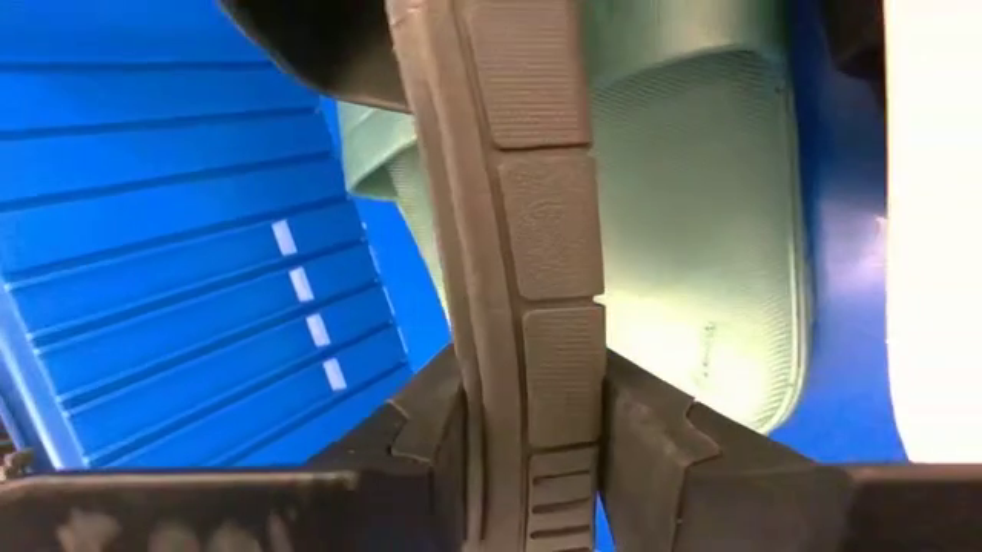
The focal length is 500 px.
(1) What's the left-right, up-down, front-back correction to get the jaws on the green slides seen at (698,230)? No need to be exact.
Solution: That's 64 millimeters to the right, 9 millimeters up and 75 millimeters forward.
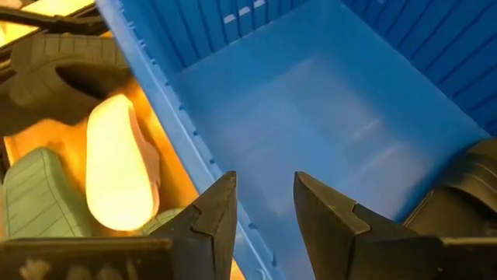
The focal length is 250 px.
(2) What's the left-right, up-down, front-back correction to get the jaws on the dark slide seen at (470,183)? No need to be exact.
Solution: That's 276 millimeters to the right, 111 millimeters down and 186 millimeters forward.
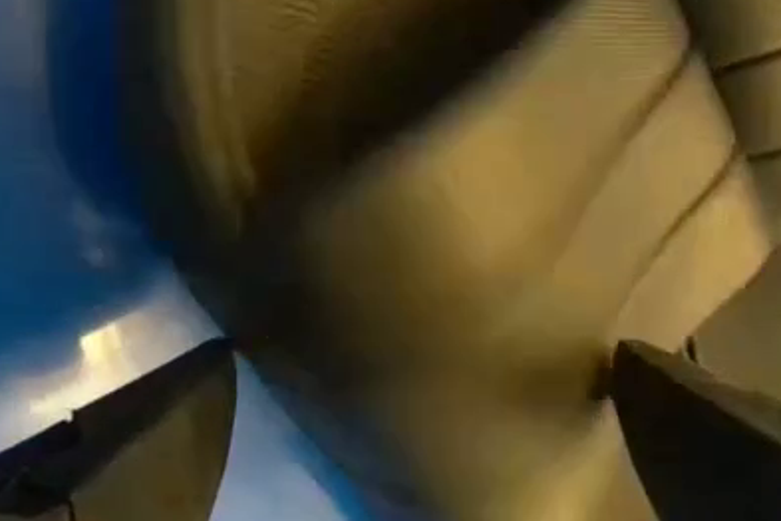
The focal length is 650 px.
(3) What's the left-right, up-down, front-back correction to get the jaws on the tan slide sandal seen at (464,231)? No need to be exact.
Solution: That's 4 millimeters to the right, 26 millimeters up and 6 millimeters back.
